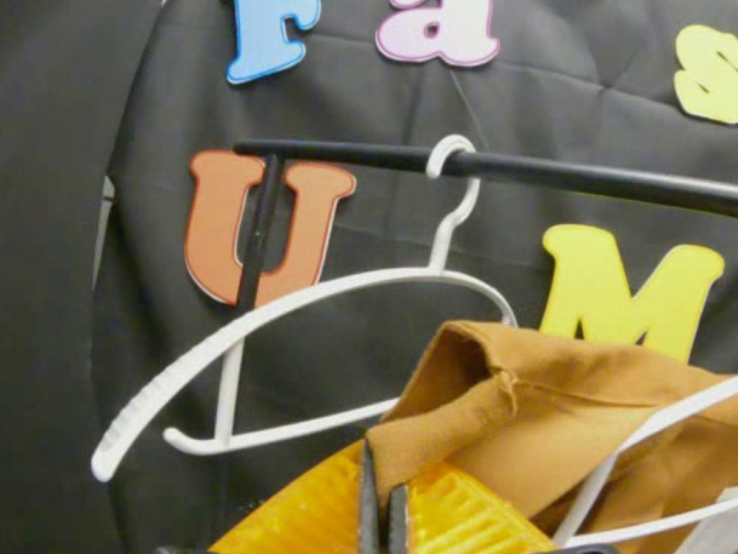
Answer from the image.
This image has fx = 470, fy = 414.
<question>Would the black upright post at pixel (254, 233) be more than 6 inches from the camera in this shot?</question>
<answer>yep</answer>
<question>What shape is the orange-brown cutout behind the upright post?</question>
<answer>It is shaped like the letter U.</answer>
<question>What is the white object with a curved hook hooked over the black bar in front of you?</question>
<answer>A clothes hanger</answer>
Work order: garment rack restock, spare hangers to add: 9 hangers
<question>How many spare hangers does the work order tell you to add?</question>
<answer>The work order says to add 9 hangers.</answer>
<question>How far off is the spot at pixel (404, 200) from whoever took this picture in inches? Reply in plain English.</question>
<answer>Looks like 28.0 inches.</answer>
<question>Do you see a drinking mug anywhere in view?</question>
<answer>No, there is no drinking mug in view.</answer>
